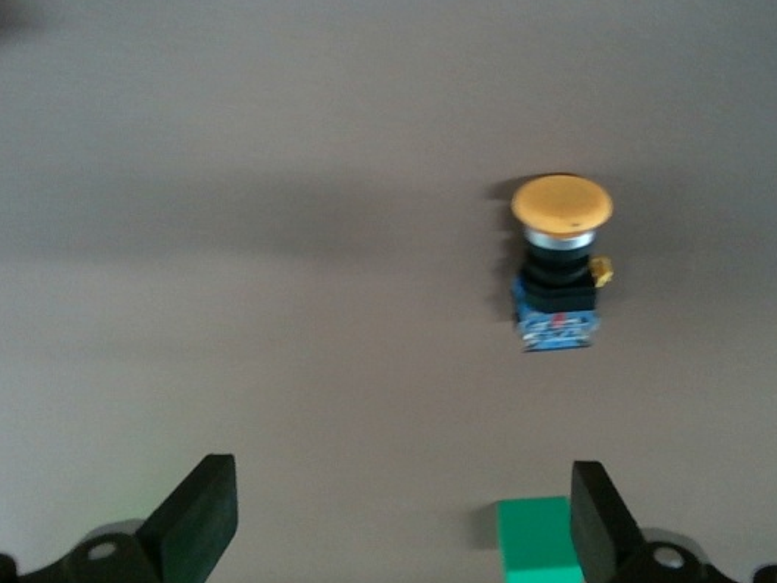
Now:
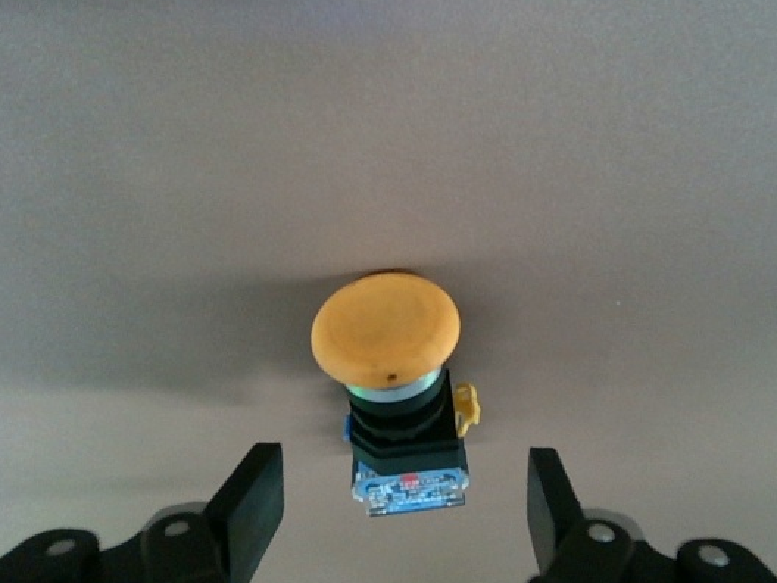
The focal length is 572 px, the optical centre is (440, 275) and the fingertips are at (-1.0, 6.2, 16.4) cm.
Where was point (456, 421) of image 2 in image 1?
[594, 278]
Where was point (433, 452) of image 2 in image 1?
[579, 295]
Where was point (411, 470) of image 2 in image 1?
[562, 310]
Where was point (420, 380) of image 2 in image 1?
[583, 236]
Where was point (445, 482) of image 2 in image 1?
[581, 323]
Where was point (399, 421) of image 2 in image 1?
[562, 268]
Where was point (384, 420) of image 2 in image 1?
[553, 266]
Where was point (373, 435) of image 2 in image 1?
[541, 279]
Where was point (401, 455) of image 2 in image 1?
[558, 296]
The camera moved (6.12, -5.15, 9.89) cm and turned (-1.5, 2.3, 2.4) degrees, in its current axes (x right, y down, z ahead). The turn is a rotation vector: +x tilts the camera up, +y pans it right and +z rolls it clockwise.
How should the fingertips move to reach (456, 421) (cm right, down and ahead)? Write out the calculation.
Same point in image 1: (594, 278)
Lens distortion: small
Without the rotation = (594, 278) rotated by (1.5, -2.3, -2.4) degrees = (569, 257)
Disparity in y = 257 - 421 = -164 px
Pixels from centre = 257 - 275 = -18 px
Depth = (focal length · move down - pixels from centre · move ahead) / disparity = (572 · (-5.15) - (-18) · 9.89) / (-164) = (-2945.8 - (-178.02)) / (-164) = -2767.78 / (-164) = 16.9 cm
Right of the camera = (x - centre x) · depth / focal length = (456 - 440) · 16.9 / 572 = 0.5 cm
Down from the camera = (y - centre y) · depth / focal length = (421 - 275) · 16.9 / 572 = 4.3 cm
Offset = (right, down, depth) - fingertips = (0.5, 4.3, 16.9) - (-1.0, 6.2, 16.4) = (1.5, -1.9, 0.5) cm
Between the fingers? no
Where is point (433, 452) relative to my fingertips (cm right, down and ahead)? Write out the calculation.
Same point in image 1: (579, 295)
Lens distortion: small
Without the rotation = (579, 295) rotated by (1.5, -2.3, -2.4) degrees = (555, 275)
Disparity in y = 275 - 452 = -177 px
Pixels from centre = 275 - 275 = 0 px
Depth = (focal length · move down - pixels from centre · move ahead) / disparity = (572 · (-5.15) - 0 · 9.89) / (-177) = (-2945.8 - 0) / (-177) = -2945.8 / (-177) = 16.6 cm
Right of the camera = (x - centre x) · depth / focal length = (433 - 440) · 16.6 / 572 = -0.2 cm
Down from the camera = (y - centre y) · depth / focal length = (452 - 275) · 16.6 / 572 = 5.1 cm
Offset = (right, down, depth) - fingertips = (-0.2, 5.1, 16.6) - (-1.0, 6.2, 16.4) = (0.8, -1.1, 0.2) cm
Between the fingers? yes
